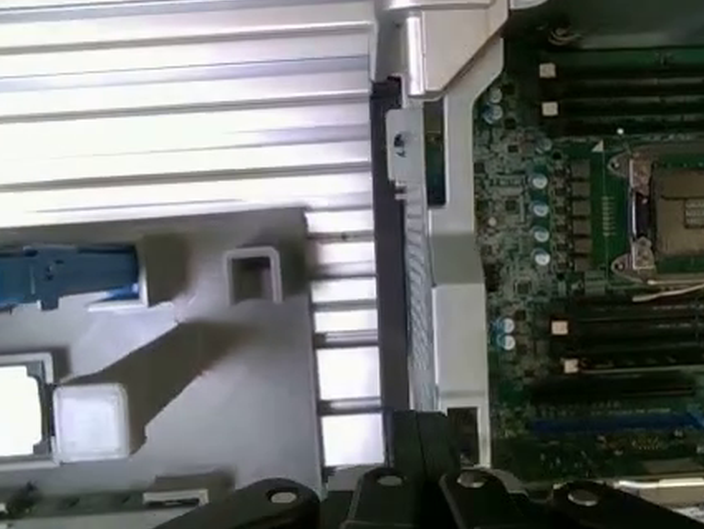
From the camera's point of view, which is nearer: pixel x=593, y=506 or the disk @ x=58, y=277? Pixel x=593, y=506.
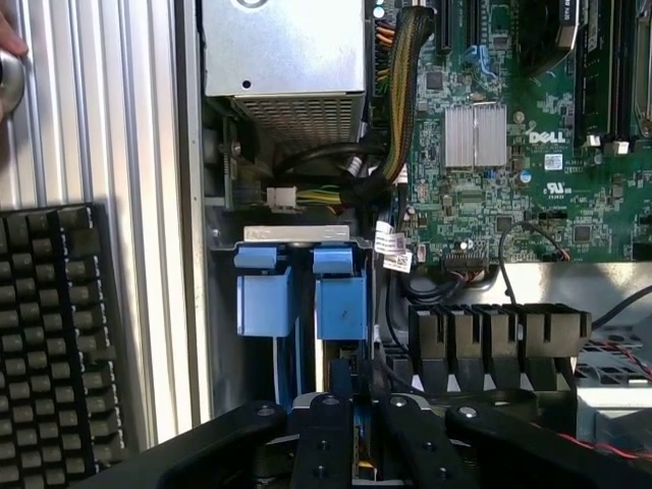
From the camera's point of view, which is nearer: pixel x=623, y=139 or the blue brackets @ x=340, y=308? The blue brackets @ x=340, y=308.
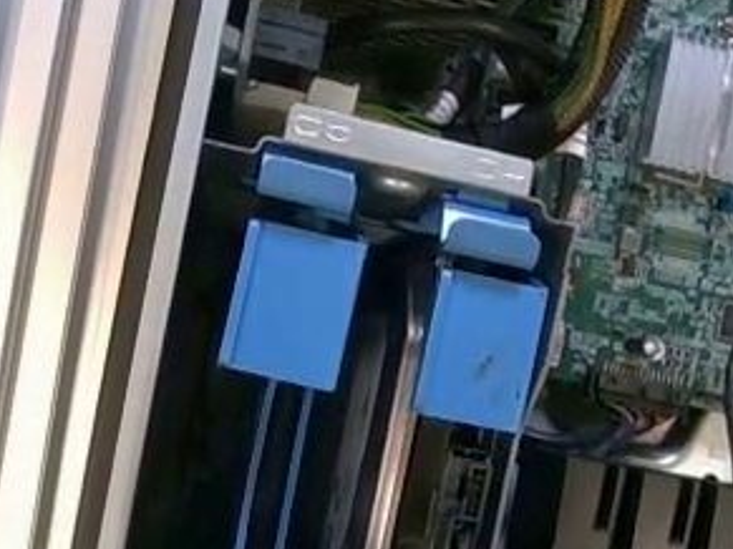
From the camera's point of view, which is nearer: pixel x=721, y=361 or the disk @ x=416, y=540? The disk @ x=416, y=540.
